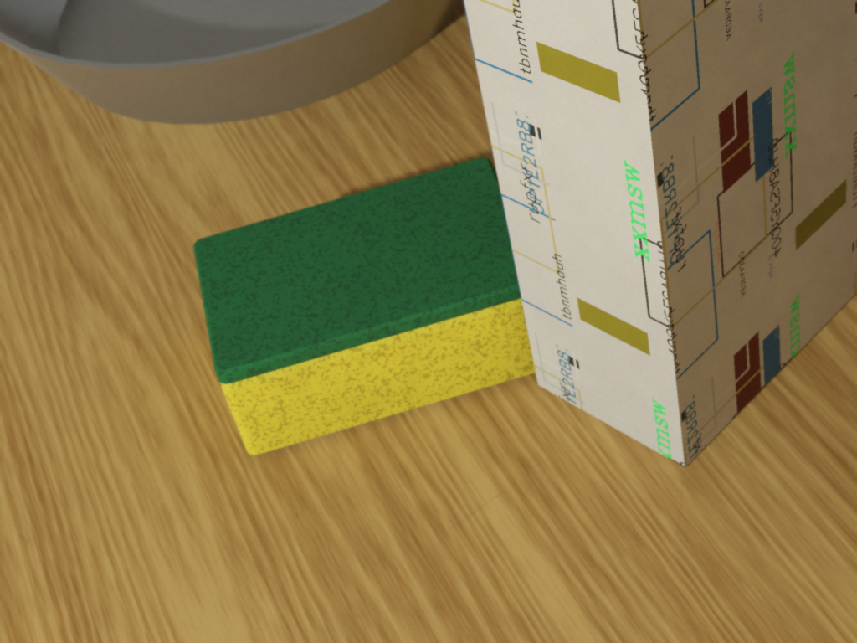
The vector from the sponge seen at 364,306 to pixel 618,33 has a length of 14.4 cm.
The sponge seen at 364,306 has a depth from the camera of 46.1 cm.
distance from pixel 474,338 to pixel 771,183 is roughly 10.4 cm
